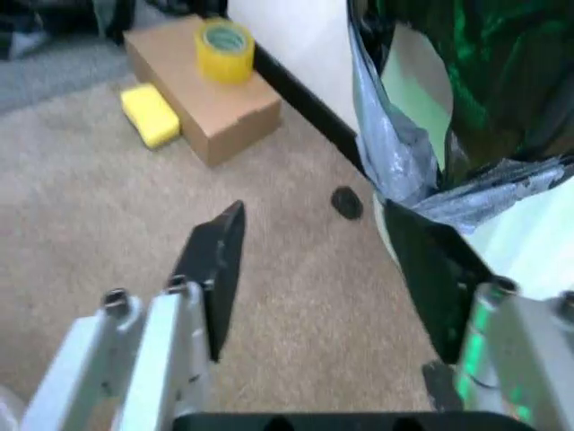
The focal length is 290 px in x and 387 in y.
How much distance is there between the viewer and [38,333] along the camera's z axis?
32.9cm

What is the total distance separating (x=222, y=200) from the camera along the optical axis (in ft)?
1.647

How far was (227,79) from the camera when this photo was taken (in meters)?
0.568

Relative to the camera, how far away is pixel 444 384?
0.412 m

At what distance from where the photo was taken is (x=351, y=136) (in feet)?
2.010

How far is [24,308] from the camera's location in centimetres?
33.7

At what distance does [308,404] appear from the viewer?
1.159ft
